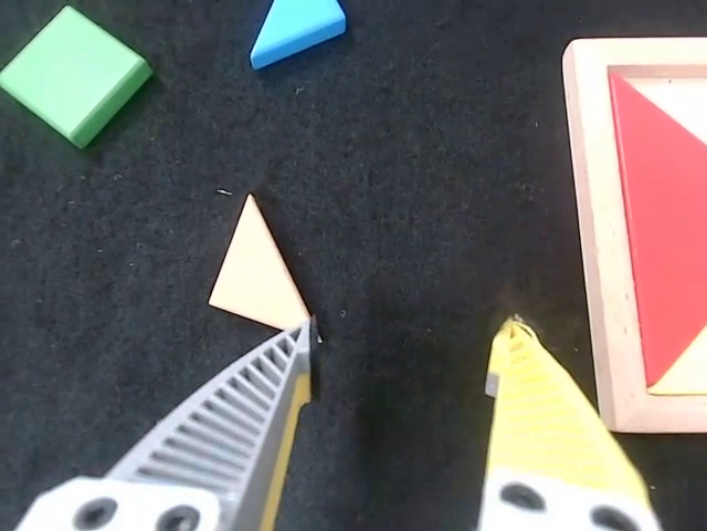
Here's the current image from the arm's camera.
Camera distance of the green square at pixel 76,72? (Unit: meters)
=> 0.16 meters.
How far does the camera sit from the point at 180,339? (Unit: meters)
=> 0.15 meters.
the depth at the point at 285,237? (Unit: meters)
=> 0.16 meters.
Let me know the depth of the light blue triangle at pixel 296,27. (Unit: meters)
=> 0.16 meters.
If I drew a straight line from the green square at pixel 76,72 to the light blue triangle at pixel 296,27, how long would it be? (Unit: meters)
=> 0.07 meters.
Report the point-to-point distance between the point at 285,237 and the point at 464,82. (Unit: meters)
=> 0.08 meters.
